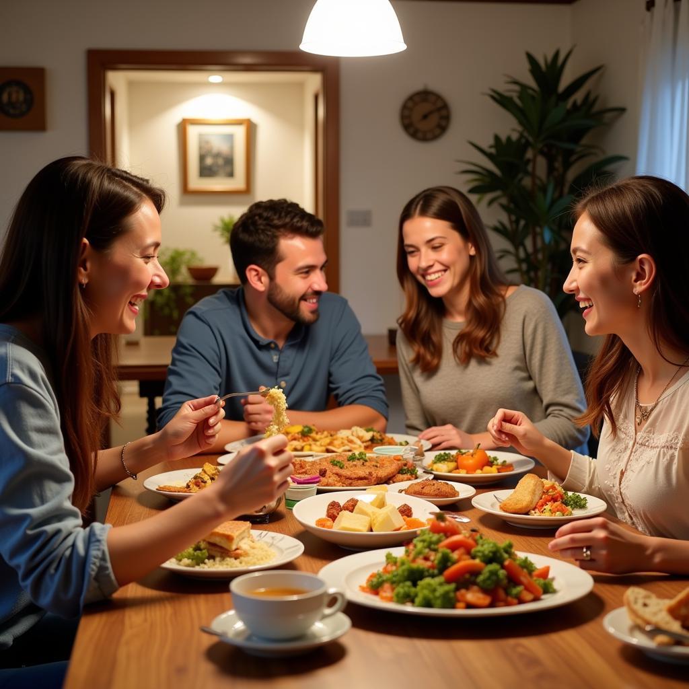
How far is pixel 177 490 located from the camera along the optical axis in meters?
1.94

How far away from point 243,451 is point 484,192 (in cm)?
430

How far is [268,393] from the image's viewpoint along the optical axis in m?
2.32

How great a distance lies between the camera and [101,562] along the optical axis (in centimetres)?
134

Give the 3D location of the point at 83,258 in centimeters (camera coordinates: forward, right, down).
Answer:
(165, -48, -16)

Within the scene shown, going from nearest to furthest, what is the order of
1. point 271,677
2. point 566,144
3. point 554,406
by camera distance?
point 271,677
point 554,406
point 566,144

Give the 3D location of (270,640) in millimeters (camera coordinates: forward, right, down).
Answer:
(1154, -96, 384)

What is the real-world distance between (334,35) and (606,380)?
3.68 ft

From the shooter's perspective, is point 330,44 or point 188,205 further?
point 188,205

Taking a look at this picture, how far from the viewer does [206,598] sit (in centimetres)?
139

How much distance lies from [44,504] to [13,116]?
4.81 metres

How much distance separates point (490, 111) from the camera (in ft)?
19.3

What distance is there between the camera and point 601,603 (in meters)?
1.35

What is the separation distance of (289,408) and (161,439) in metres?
1.09

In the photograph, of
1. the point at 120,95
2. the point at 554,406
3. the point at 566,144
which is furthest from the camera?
the point at 120,95

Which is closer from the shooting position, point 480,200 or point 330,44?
point 330,44

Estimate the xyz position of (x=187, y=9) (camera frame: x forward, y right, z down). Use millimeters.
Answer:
(5586, -985, -2102)

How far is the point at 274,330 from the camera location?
3135mm

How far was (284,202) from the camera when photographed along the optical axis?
324 centimetres

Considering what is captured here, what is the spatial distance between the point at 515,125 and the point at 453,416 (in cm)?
344

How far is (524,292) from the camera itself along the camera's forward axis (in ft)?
9.91

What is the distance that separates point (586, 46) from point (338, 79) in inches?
63.5

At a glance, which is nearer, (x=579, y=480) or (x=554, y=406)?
(x=579, y=480)
